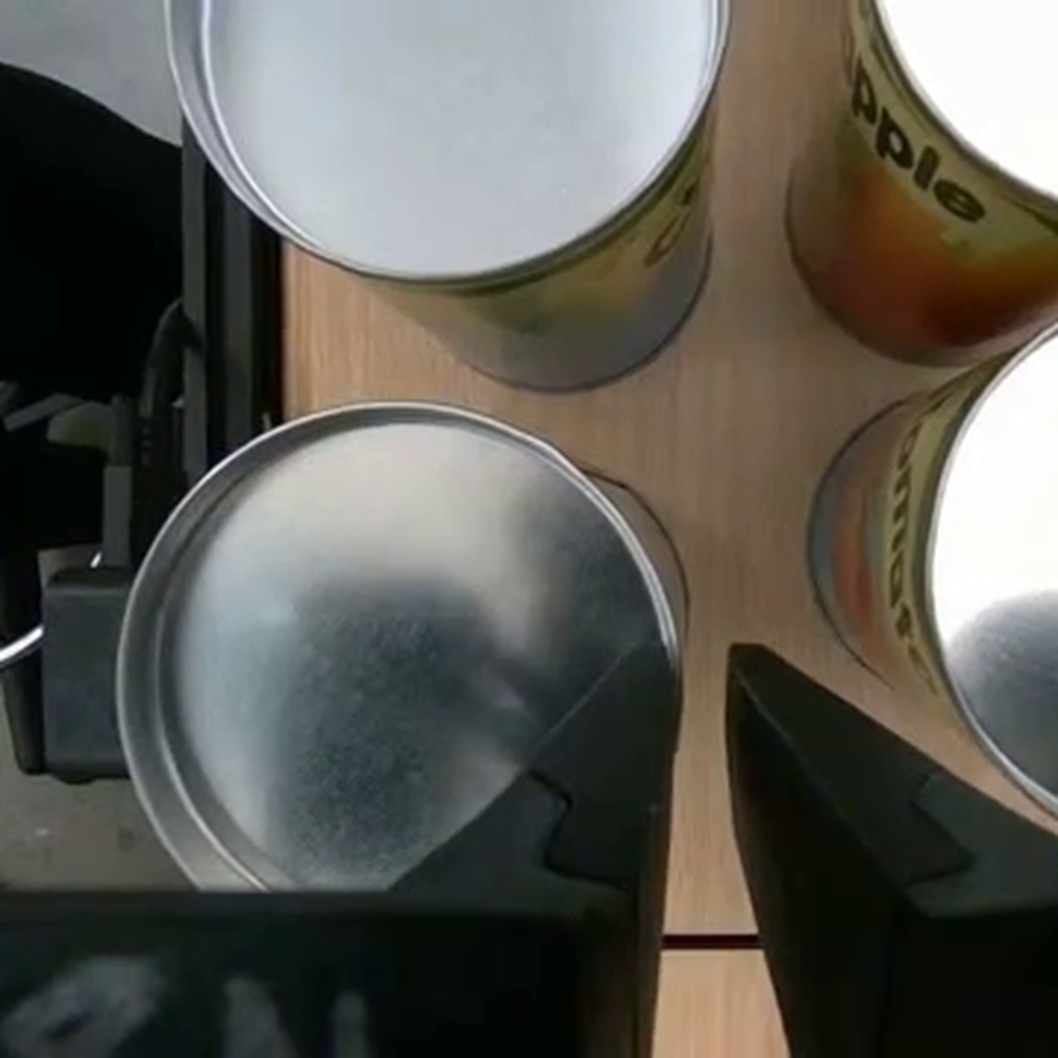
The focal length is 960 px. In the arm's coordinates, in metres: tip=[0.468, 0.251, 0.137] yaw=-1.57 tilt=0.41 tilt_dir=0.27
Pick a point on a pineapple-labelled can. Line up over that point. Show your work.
Pineapple-labelled can: pixel (1050, 133)
Spot straight below the gripper: (716, 685)
Error right in the image ≈ 0.039 m
Error up in the image ≈ 0.064 m
Image right, in the arm's axes = (cos(yaw), sin(yaw)) = (cos(-1.57), sin(-1.57)) = (0.001, -1.000)
Image up, in the arm's axes = (-sin(yaw), cos(yaw)) = (1.000, 0.001)
Move = error right · image right + error up · image up = 0.039 · (0.001, -1.000) + 0.064 · (1.000, 0.001) = (0.064, -0.039) m
Target = tip + move = (0.468, 0.251) + (0.064, -0.039) = (0.532, 0.212) m
Length of the move = √(0.064² + (-0.039)²) = 0.075 m
Lined up before the move (within 0.02 m)? 0.075 ≥ 0.02, so no
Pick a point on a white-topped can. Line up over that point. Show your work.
White-topped can: pixel (456, 142)
Spot straight below the gripper: (716, 685)
Error right in the image ≈ -0.033 m
Error up in the image ≈ 0.068 m
Image right, in the arm's axes = (cos(yaw), sin(yaw)) = (cos(-1.57), sin(-1.57)) = (0.001, -1.000)
Image up, in the arm's axes = (-sin(yaw), cos(yaw)) = (1.000, 0.001)
Move = error right · image right + error up · image up = -0.033 · (0.001, -1.000) + 0.068 · (1.000, 0.001) = (0.068, 0.033) m
Target = tip + move = (0.468, 0.251) + (0.068, 0.033) = (0.536, 0.284) m
Length of the move = √(0.068² + 0.033²) = 0.076 m
Lined up before the move (within 0.02 m)? 0.076 ≥ 0.02, so no
